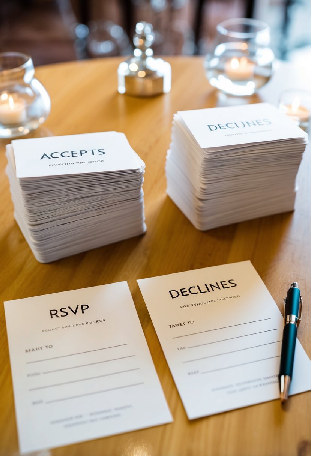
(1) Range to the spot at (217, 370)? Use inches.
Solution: 23.5 inches
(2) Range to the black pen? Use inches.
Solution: 24.1 inches
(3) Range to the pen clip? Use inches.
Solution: 25.5 inches
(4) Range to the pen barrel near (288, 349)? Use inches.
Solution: 23.7 inches
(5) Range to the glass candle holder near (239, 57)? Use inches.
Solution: 38.4 inches
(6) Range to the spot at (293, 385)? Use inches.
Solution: 23.2 inches
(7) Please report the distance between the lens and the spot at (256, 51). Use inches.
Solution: 38.1 inches
